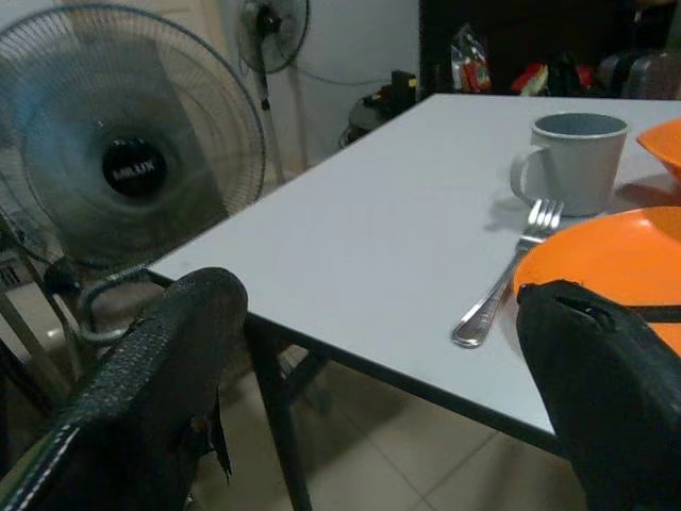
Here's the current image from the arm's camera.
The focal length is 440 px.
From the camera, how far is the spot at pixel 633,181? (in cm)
44.9
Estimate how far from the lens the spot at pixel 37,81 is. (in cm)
61.9
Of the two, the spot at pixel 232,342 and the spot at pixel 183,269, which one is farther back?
spot at pixel 183,269
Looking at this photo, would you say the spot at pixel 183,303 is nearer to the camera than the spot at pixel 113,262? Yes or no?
yes
